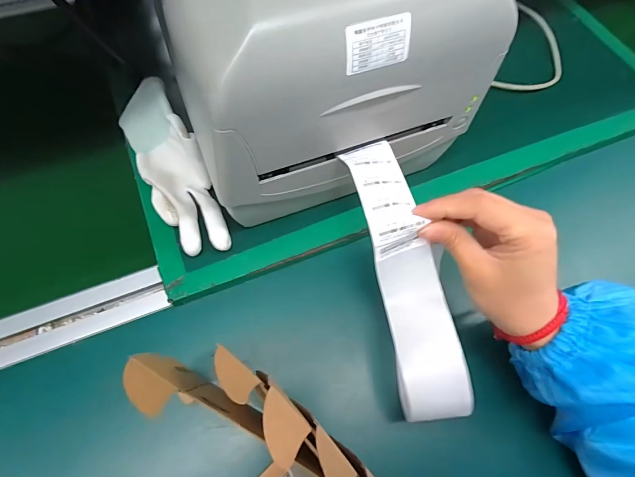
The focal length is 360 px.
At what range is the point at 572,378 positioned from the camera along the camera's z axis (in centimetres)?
22.7

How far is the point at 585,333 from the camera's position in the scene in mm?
234

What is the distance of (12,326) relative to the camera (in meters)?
0.282

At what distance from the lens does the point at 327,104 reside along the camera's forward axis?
22.6cm

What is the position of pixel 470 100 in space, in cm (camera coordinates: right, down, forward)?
(11.4, -10.4, 27.7)

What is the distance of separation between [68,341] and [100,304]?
38 mm

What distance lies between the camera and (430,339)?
26.3 cm

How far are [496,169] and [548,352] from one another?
0.203m

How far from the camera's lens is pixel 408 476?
0.282m

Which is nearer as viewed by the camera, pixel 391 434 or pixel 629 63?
pixel 391 434

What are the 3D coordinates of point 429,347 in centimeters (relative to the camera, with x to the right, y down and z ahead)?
(7.9, 7.8, 26.2)

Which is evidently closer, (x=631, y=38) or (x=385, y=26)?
(x=385, y=26)

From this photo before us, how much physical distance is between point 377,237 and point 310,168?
7.6 cm

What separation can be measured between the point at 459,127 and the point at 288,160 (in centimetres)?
15.1

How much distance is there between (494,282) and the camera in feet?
0.781

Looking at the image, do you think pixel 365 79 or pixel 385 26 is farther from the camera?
pixel 365 79

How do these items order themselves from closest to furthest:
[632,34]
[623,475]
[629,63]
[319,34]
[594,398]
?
[319,34]
[594,398]
[623,475]
[629,63]
[632,34]

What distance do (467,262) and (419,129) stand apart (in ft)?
0.374

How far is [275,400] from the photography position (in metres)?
0.145

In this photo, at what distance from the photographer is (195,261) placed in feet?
0.989

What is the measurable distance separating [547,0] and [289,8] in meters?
0.481

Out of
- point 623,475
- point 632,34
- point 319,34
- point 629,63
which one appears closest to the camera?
point 319,34

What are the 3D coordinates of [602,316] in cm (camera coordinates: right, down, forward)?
(17.7, 4.8, 23.6)
